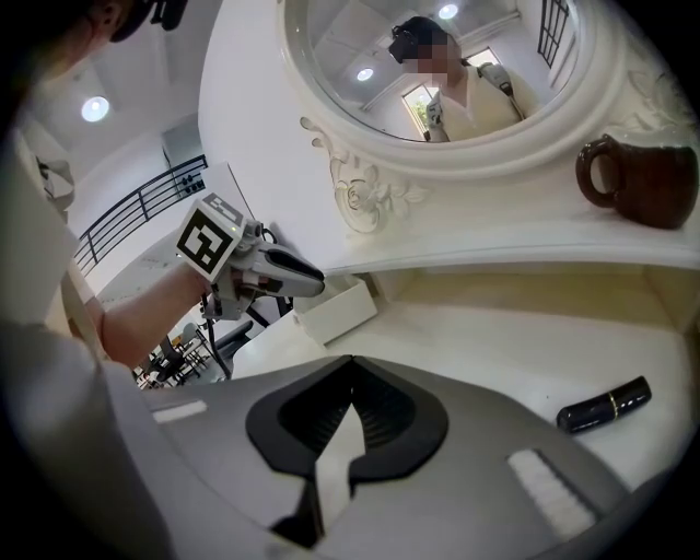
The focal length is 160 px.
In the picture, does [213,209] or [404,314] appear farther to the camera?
[404,314]

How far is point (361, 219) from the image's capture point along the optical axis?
1.154 feet

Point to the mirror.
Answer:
(328, 67)

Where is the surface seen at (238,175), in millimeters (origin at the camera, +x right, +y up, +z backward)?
(-912, 796, -1034)

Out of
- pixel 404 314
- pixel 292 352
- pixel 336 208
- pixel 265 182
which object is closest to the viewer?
pixel 404 314

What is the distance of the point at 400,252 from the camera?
0.682 feet

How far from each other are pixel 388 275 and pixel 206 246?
10.02 inches

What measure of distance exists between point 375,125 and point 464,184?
0.621 feet

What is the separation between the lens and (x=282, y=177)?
0.549m

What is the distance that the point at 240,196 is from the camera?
3.927 ft

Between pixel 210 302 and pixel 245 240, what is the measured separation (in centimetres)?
11.0

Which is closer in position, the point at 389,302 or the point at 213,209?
the point at 213,209

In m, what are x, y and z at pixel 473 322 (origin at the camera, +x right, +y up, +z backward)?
(0.140, -0.055, -0.165)

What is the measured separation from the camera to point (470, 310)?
0.181 metres

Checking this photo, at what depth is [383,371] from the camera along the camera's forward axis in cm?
8.5

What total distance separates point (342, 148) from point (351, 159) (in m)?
0.028

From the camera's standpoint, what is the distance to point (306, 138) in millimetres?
322

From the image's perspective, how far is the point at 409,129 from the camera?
0.662 ft
